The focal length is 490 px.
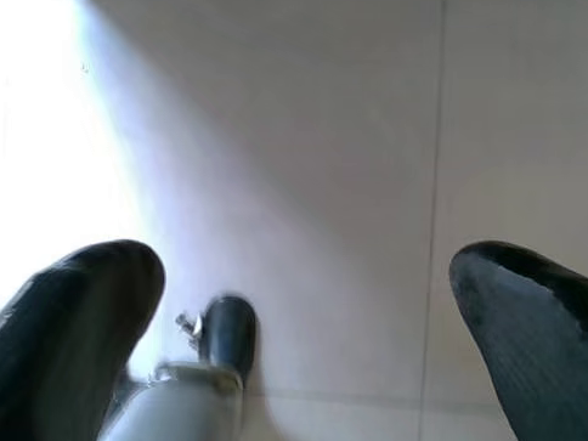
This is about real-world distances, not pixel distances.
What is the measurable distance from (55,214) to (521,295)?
0.658 m

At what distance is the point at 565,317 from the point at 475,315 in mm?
26

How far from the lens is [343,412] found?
0.642 m

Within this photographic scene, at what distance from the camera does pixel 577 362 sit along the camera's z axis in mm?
69

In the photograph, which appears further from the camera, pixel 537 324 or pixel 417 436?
pixel 417 436

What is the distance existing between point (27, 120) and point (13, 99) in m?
0.035

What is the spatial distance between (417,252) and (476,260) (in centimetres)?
55.9

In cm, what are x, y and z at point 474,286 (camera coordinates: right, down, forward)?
(3.4, 1.2, 9.6)

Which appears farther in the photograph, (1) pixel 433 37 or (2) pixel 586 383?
(1) pixel 433 37

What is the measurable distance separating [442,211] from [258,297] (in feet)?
0.849

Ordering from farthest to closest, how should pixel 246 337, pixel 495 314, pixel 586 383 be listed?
pixel 246 337 > pixel 495 314 > pixel 586 383

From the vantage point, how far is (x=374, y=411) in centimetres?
64.2

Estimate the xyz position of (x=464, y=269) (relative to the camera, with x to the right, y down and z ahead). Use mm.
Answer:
(34, 10, 100)

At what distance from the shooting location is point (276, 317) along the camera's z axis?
2.073ft

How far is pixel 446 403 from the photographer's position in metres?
0.635

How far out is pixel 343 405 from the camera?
2.105 ft

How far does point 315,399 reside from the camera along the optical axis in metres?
0.634

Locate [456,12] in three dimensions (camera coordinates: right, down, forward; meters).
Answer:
(0.209, -0.268, 0.643)

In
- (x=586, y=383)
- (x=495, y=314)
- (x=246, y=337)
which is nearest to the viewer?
(x=586, y=383)

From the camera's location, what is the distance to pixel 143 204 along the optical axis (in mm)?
643

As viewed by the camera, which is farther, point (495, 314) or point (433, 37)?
point (433, 37)

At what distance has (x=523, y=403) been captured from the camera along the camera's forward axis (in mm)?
83

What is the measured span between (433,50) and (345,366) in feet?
1.380
